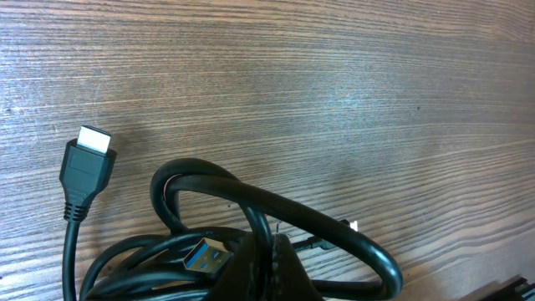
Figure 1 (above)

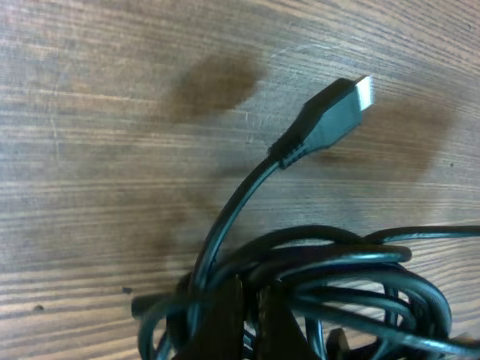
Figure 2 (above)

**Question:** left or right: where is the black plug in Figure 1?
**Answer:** left

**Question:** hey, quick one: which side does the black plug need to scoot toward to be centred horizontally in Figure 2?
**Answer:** left

